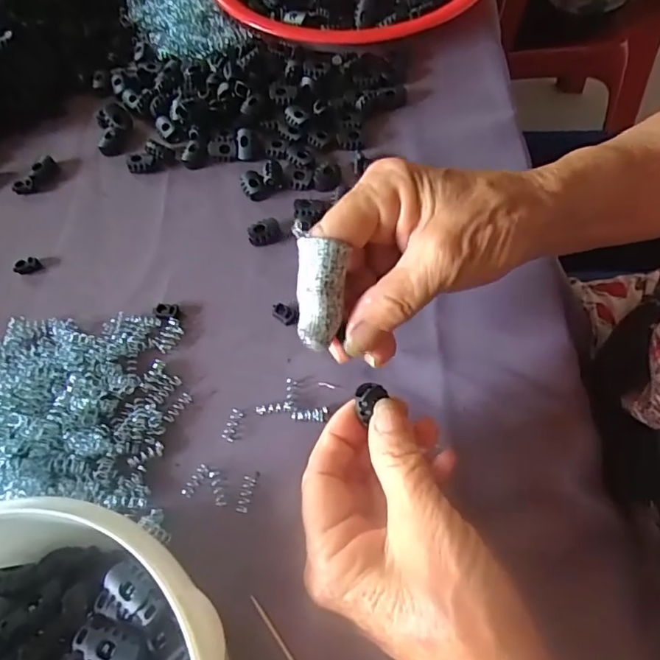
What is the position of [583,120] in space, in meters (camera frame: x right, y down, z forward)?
(0.544, -0.451, 1.092)

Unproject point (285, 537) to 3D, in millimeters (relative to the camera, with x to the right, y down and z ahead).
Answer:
(-23, 107, 261)

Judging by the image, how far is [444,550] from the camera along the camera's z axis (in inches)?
7.12

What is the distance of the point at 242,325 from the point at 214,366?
0.031 m

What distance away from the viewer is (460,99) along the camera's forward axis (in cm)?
39.8

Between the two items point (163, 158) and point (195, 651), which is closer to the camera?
point (195, 651)

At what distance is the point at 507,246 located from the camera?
221mm

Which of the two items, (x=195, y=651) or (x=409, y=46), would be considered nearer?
(x=195, y=651)

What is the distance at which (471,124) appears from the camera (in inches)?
15.20

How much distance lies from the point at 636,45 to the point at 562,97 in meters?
0.388

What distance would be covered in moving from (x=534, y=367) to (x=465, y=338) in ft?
0.136

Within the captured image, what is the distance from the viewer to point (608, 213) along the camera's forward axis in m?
0.254

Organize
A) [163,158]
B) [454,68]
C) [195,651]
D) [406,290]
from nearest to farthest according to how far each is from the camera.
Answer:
[195,651], [406,290], [163,158], [454,68]

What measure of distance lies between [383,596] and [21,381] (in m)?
0.232

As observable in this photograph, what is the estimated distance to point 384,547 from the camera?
19.7cm

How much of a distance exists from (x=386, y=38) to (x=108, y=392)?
1.106ft

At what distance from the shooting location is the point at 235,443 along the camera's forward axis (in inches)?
11.17

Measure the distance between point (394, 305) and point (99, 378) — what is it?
181 millimetres

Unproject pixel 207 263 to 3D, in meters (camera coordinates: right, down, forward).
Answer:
(-0.083, -0.045, 0.342)

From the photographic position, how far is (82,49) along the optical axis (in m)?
0.419

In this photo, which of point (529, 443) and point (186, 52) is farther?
point (186, 52)

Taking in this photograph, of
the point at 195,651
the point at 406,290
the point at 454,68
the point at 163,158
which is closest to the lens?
the point at 195,651

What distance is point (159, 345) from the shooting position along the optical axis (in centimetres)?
31.0
